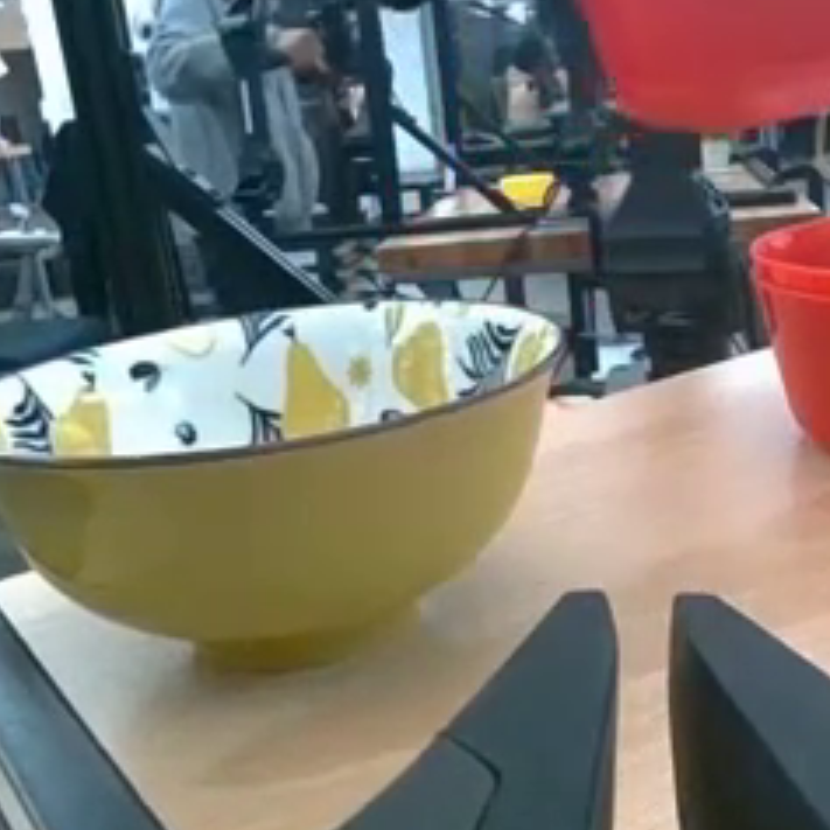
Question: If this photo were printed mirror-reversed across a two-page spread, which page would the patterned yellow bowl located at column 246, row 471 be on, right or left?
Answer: Right.

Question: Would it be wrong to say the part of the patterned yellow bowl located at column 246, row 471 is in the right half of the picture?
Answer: Yes.

